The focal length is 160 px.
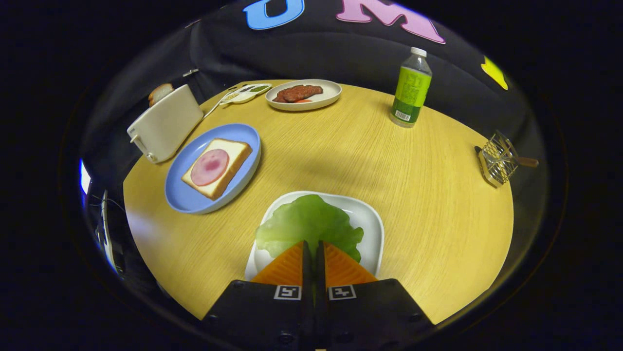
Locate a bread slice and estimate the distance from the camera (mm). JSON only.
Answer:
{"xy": [233, 150], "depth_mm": 236}

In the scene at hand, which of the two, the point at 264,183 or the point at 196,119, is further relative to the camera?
the point at 196,119

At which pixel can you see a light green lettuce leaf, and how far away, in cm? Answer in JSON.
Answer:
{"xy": [306, 219], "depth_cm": 15.8}

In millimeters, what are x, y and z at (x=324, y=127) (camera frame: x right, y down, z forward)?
(17, -118, 288)

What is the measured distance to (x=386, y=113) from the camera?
31.5cm

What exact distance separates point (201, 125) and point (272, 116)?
244mm

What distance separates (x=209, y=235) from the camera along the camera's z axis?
0.177 metres

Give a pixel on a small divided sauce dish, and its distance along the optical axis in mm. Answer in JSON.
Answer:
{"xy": [245, 92], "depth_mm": 430}

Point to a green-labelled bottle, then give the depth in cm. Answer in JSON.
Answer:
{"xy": [410, 90], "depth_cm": 20.0}

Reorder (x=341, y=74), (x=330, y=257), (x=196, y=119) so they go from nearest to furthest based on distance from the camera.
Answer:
(x=330, y=257) < (x=196, y=119) < (x=341, y=74)

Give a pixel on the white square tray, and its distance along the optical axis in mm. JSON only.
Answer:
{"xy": [372, 229], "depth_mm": 170}

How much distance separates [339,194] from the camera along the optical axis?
0.205 meters

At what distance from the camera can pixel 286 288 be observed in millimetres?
64

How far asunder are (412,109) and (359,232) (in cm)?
27.2

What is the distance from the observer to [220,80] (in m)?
0.678

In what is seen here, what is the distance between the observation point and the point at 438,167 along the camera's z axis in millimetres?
217

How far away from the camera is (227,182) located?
217mm

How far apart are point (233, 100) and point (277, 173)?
39.1 cm

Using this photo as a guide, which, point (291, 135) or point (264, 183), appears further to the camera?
point (291, 135)

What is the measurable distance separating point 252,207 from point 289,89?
14.05 inches

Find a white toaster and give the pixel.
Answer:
[165, 124]

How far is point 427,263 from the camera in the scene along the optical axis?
5.40 inches

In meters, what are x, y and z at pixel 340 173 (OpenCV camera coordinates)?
(0.035, -0.014, 0.224)
